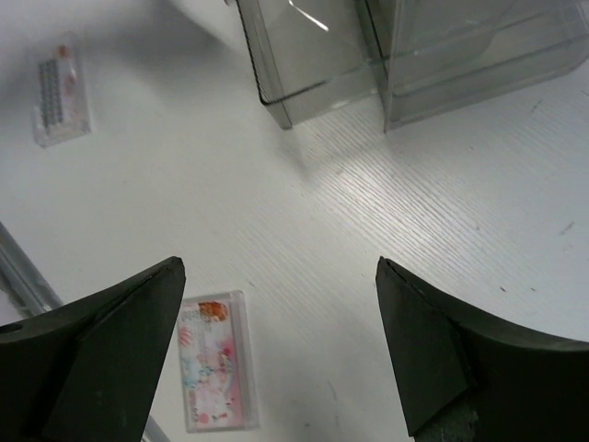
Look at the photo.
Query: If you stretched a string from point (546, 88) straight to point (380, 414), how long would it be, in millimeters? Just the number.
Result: 303
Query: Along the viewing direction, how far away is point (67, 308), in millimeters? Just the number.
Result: 91
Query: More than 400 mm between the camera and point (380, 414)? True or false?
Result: false
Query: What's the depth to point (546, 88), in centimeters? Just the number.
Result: 29.7
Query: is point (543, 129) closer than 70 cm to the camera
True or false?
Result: true
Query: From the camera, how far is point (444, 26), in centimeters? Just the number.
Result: 19.1
